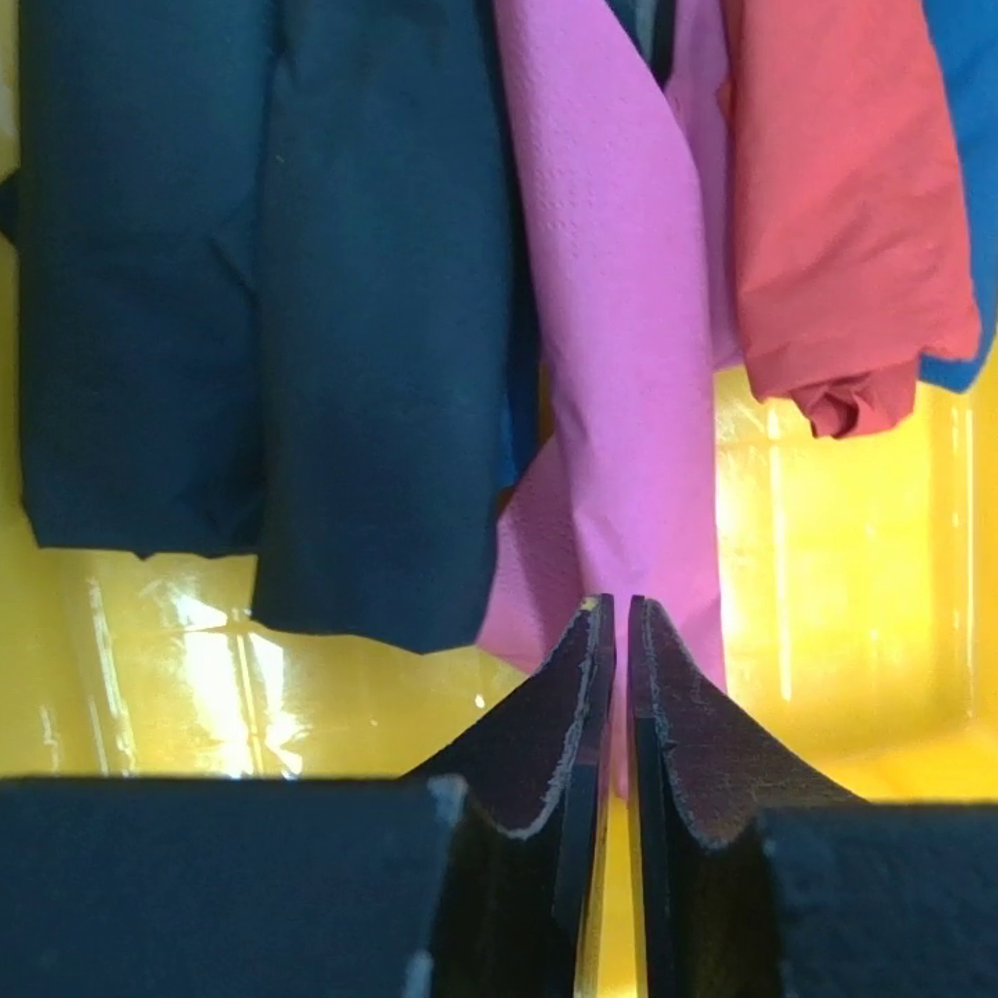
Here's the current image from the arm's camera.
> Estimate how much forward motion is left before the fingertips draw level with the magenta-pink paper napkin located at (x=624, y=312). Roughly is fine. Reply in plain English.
It's 49 millimeters.
